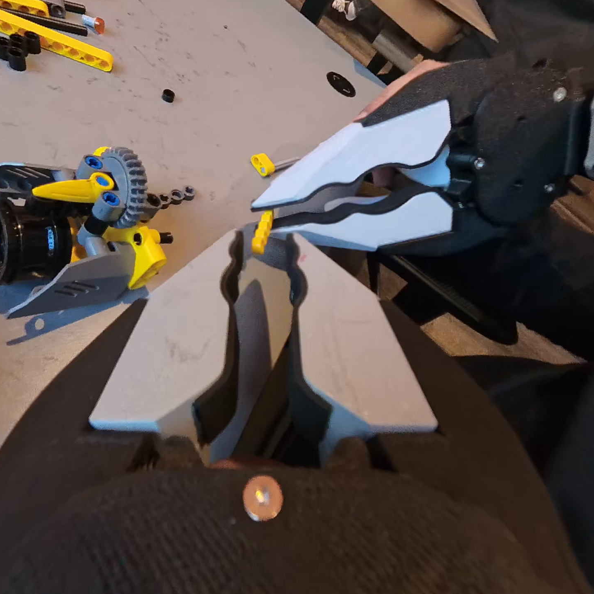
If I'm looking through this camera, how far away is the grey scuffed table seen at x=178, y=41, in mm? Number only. 223
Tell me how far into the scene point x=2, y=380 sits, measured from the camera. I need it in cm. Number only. 10.8
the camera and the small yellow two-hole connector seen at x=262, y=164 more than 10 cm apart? Yep
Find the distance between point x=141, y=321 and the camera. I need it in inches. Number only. 3.3
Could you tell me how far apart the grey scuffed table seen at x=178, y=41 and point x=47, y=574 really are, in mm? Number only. 295
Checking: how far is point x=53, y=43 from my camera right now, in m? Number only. 0.161
